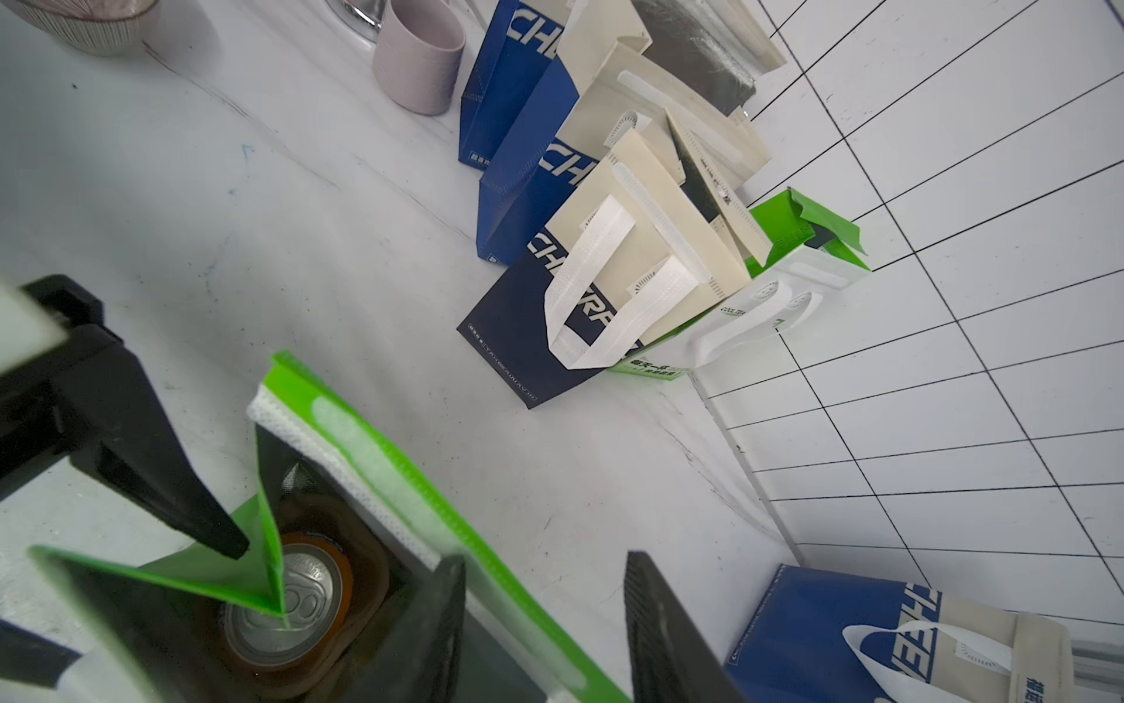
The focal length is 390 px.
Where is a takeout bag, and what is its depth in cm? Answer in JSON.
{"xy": [603, 91], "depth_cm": 31.9}
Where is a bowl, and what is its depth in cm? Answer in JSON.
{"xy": [99, 27], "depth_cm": 32.1}
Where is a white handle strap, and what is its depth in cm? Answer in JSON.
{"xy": [720, 340], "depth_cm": 41.5}
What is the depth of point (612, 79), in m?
0.31
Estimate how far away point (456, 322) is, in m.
0.45
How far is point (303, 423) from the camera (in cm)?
10.0
